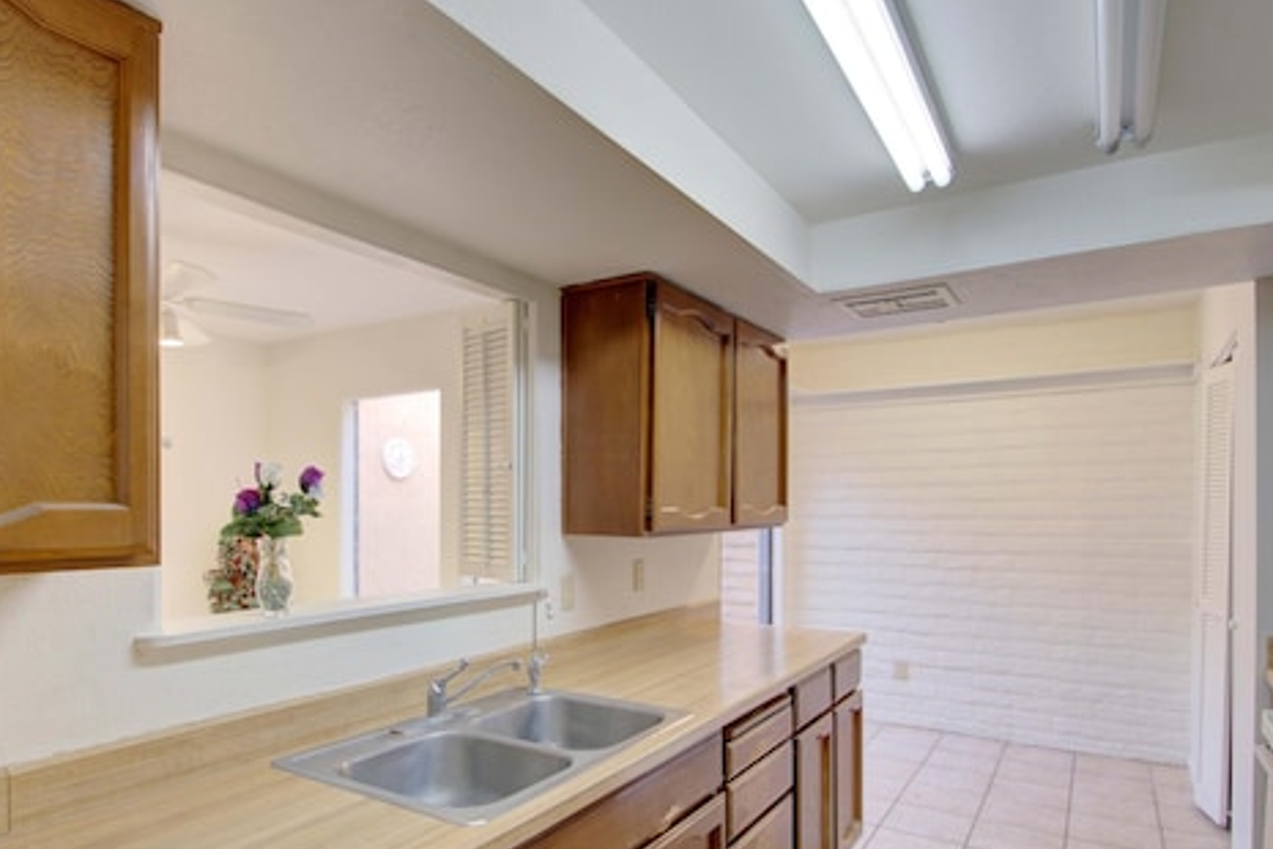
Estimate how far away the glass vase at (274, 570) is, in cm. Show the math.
Endpoints: (277, 537), (273, 612)
Physical span ≈ 16.9 cm
Apparent span = √((277 - 273)² + (612 - 537)²) = 75 px
Focal length ≈ 770 px
Depth = focal length × physical span / apparent span = 770 × 16.9 / 75 = 173.5 cm
